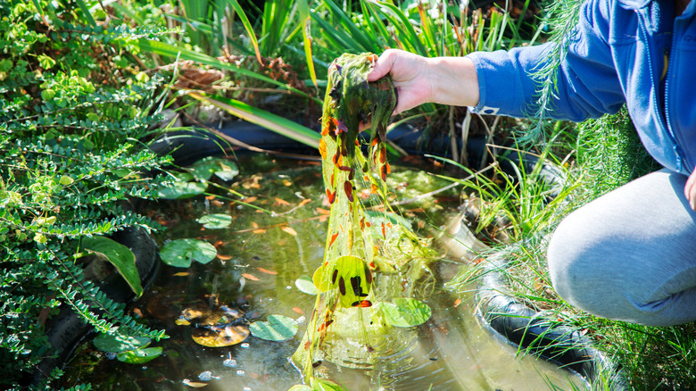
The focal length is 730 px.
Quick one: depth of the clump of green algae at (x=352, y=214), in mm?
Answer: It's roughly 1276 mm from the lens.
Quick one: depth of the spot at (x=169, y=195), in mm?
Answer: It's roughly 1841 mm from the lens.
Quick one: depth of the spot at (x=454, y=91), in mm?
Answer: It's roughly 1241 mm from the lens.
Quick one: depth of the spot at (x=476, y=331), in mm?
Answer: It's roughly 1396 mm from the lens.
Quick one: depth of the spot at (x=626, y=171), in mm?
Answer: It's roughly 1312 mm from the lens.
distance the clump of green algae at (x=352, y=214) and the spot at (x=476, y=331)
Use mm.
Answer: roughly 352 mm
